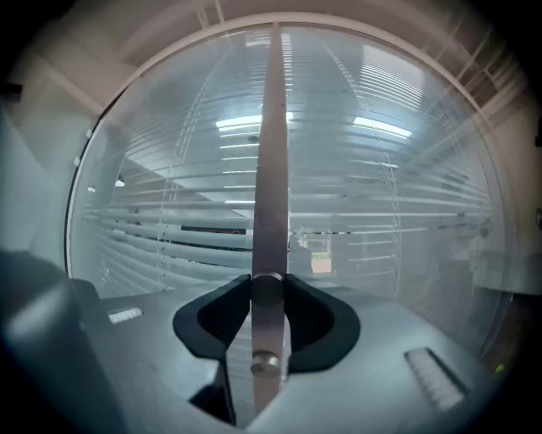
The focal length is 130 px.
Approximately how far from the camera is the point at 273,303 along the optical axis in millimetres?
96

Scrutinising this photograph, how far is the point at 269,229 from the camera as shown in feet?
0.357

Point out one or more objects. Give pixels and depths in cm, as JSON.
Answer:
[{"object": "small round knob", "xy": [267, 291], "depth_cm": 9.7}]

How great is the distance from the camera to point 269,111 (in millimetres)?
122

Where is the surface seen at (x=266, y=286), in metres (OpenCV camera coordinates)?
(-0.003, 0.061, 0.097)

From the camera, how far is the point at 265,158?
115mm

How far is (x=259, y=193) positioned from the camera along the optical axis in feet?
0.367

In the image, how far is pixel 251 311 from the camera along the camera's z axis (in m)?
0.097

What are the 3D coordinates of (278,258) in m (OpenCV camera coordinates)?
(0.007, 0.038, 0.104)

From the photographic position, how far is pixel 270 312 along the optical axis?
9.6 cm

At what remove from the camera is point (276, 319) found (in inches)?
3.77
